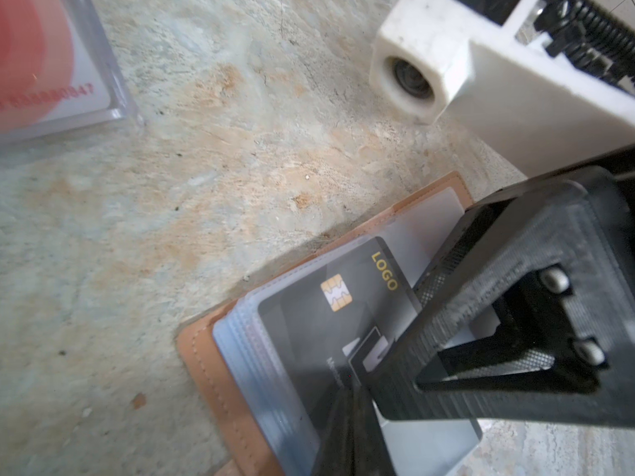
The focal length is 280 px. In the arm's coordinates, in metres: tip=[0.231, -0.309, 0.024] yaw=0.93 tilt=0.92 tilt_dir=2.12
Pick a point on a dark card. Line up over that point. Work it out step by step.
Dark card: pixel (325, 320)
Where the gripper would land: (338, 392)
Error right in the image ≈ -0.011 m
Error up in the image ≈ 0.023 m
Image right, in the arm's axes = (cos(yaw), sin(yaw)) = (cos(0.93), sin(0.93)) = (0.598, 0.802)
Image up, in the arm's axes = (-sin(yaw), cos(yaw)) = (-0.802, 0.598)
Move = error right · image right + error up · image up = -0.011 · (0.598, 0.802) + 0.023 · (-0.802, 0.598) = (-0.025, 0.005) m
Goal = tip + move = (0.231, -0.309) + (-0.025, 0.005) = (0.206, -0.304) m
Distance to move = √((-0.025)² + 0.005²) = 0.025 m
Lined up to begin with (within 0.02 m)? 0.025 ≥ 0.02, so no
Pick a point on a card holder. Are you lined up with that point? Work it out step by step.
Card holder: pixel (207, 378)
Where the gripper would land: (338, 392)
Error right in the image ≈ -0.047 m
Error up in the image ≈ 0.006 m
Image right, in the arm's axes = (cos(yaw), sin(yaw)) = (cos(0.93), sin(0.93)) = (0.598, 0.802)
Image up, in the arm's axes = (-sin(yaw), cos(yaw)) = (-0.802, 0.598)
Move = error right · image right + error up · image up = -0.047 · (0.598, 0.802) + 0.006 · (-0.802, 0.598) = (-0.033, -0.034) m
Goal = tip + move = (0.231, -0.309) + (-0.033, -0.034) = (0.198, -0.343) m
Distance to move = √((-0.033)² + (-0.034)²) = 0.047 m
Lined up (within 0.02 m)? 0.047 ≥ 0.02, so no
